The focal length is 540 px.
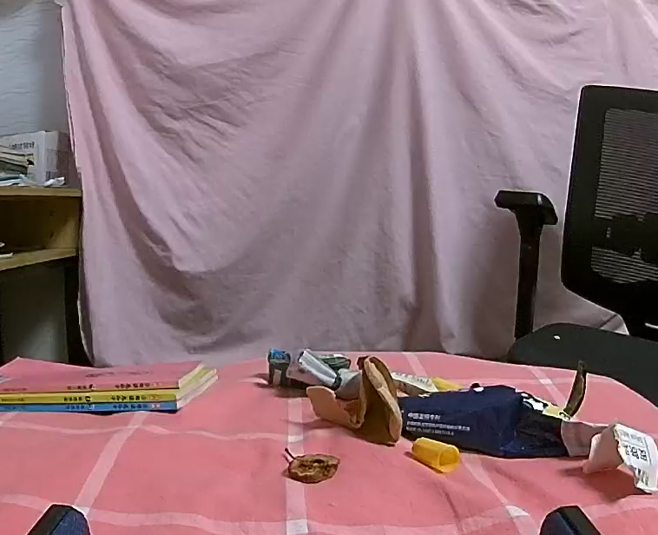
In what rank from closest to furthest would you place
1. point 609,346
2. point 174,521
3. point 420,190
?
point 174,521
point 609,346
point 420,190

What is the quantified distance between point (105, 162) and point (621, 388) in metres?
1.098

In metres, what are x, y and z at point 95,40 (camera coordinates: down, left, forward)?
(-0.559, 0.535, 1.099)

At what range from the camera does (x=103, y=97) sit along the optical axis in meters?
1.104

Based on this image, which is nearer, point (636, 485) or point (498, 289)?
point (636, 485)

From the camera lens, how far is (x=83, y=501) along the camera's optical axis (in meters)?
0.219

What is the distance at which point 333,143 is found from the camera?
3.797 feet

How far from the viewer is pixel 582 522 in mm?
89

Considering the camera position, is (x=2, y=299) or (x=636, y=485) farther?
(x=2, y=299)

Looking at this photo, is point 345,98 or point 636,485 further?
point 345,98

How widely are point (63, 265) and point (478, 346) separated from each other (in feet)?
3.126

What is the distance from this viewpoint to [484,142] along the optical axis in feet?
3.756

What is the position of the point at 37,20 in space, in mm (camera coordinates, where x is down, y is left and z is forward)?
(-682, 737, 1139)

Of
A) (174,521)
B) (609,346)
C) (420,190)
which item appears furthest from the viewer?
(420,190)

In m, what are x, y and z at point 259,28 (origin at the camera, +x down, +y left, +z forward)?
(-0.555, 0.152, 1.131)

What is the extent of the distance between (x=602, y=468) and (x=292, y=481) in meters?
0.166

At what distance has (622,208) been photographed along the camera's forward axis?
893 millimetres

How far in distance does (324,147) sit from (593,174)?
56.6 cm

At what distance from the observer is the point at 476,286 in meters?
1.143

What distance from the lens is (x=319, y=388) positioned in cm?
34.7

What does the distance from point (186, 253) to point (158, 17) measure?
57.1 centimetres

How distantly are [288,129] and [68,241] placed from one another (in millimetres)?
548

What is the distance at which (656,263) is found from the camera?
86.6cm
